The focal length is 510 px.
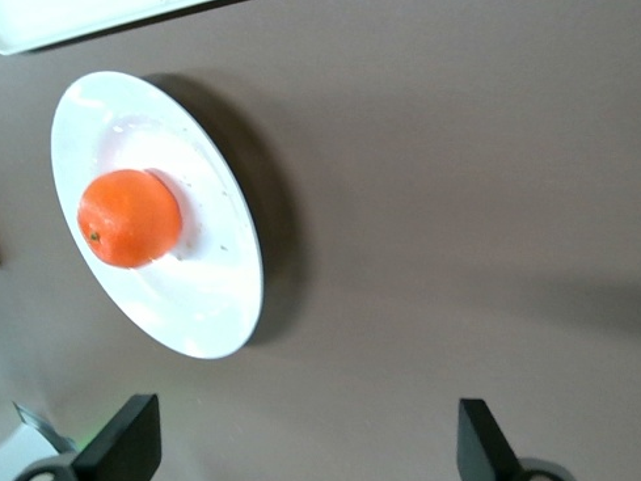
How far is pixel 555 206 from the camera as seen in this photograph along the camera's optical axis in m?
0.225

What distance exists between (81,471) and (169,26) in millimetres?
282

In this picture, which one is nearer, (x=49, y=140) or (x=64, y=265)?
(x=49, y=140)

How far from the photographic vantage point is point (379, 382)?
33.8cm

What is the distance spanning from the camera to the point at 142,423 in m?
0.141

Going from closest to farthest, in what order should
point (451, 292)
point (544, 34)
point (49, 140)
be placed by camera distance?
point (544, 34), point (451, 292), point (49, 140)

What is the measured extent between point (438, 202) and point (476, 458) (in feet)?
0.509

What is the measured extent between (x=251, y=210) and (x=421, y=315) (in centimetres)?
13.3

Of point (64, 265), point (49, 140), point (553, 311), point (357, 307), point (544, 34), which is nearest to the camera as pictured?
point (544, 34)

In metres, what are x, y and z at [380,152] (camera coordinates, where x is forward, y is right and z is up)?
(0.267, 0.032, 0.047)

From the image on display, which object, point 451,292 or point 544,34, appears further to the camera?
point 451,292

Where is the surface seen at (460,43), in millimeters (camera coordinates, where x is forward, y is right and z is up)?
(221, 63, 88)

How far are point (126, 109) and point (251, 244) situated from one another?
130mm

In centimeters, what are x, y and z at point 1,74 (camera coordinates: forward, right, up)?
(47.0, -29.0, 15.2)

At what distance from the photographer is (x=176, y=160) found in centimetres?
35.9

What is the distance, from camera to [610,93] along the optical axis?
0.636 feet

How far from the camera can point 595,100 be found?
198 millimetres

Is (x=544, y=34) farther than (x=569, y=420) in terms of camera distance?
No

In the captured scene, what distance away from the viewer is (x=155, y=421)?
0.153 metres

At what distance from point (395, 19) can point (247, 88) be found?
0.107 m

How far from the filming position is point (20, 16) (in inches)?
16.11

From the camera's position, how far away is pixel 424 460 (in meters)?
0.343

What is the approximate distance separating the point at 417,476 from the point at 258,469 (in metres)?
0.183
